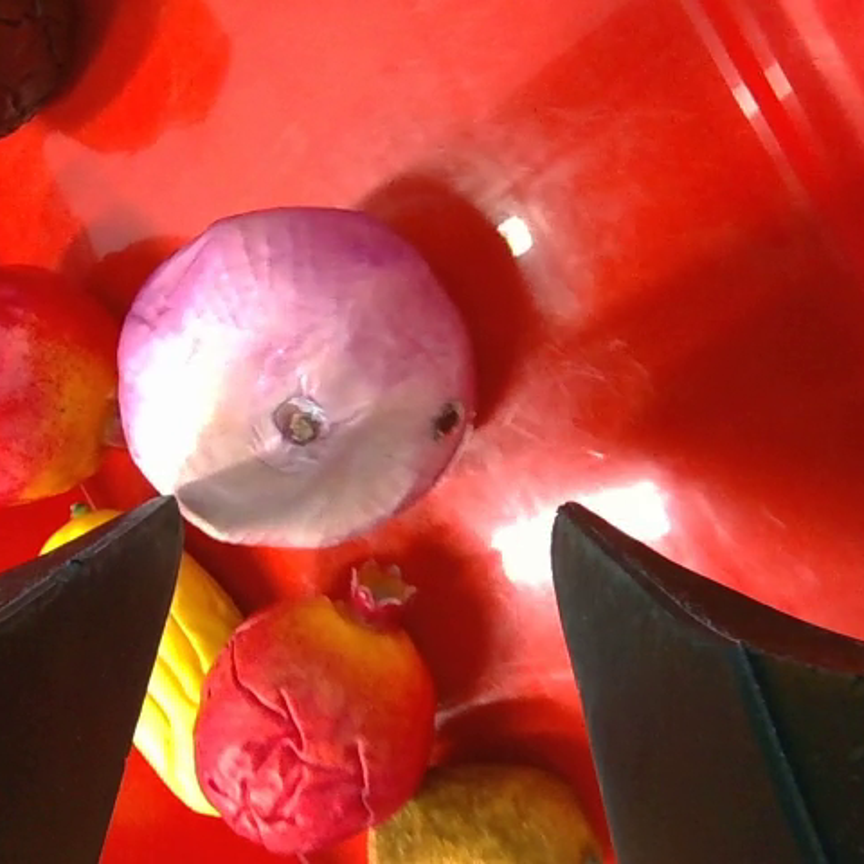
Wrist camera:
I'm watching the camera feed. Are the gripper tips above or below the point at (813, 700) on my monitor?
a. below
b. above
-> b
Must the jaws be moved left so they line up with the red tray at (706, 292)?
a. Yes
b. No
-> b
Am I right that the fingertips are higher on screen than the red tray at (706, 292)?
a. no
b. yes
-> a
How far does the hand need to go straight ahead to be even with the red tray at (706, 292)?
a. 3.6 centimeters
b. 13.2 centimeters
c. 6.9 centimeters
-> a
